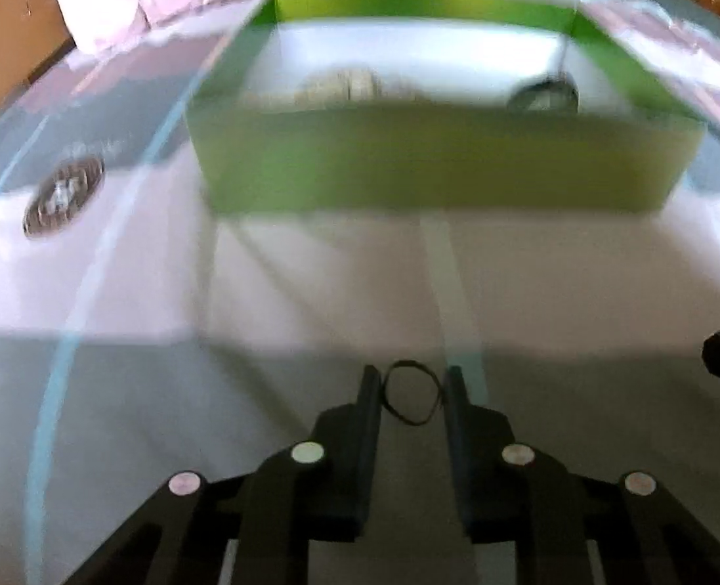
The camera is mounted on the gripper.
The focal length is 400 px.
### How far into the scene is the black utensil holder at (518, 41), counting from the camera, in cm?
not visible

### Does this frame include the open green box?
yes

